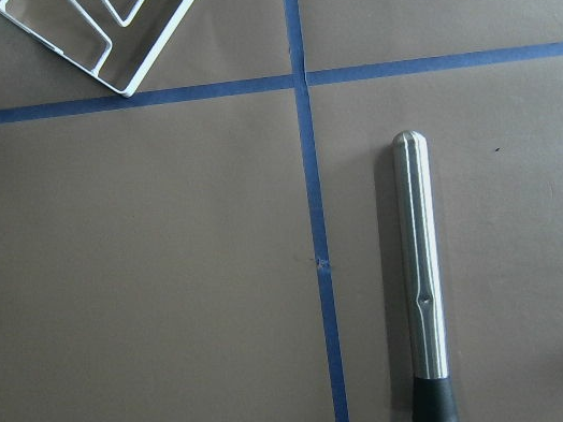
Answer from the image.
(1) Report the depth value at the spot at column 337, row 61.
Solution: Roughly 35.9 centimetres.
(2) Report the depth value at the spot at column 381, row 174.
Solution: Roughly 36.1 centimetres.
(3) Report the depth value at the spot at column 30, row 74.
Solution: Roughly 35.2 centimetres.
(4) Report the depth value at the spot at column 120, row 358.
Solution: Roughly 35.7 centimetres.
